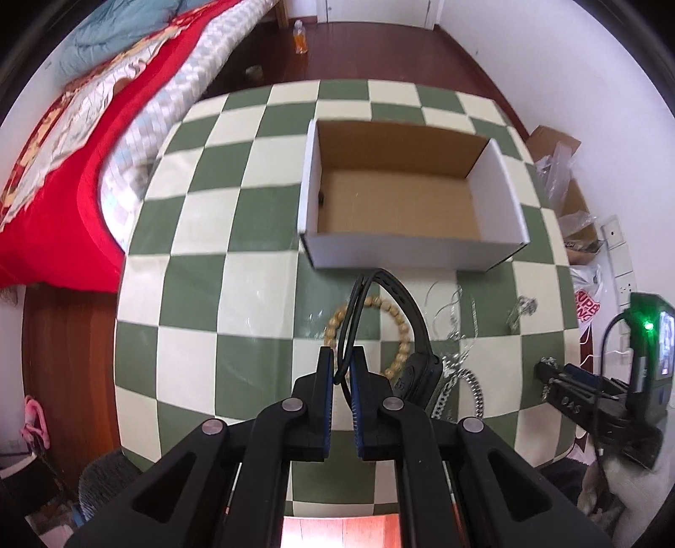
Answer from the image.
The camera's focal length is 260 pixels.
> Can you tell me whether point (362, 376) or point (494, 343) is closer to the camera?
point (362, 376)
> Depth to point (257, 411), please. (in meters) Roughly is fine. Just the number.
0.20
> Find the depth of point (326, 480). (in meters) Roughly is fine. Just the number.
0.18
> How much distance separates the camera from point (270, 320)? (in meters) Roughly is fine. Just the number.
0.22
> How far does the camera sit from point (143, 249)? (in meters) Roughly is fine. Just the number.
0.24
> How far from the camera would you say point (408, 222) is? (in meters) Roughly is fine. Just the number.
0.25
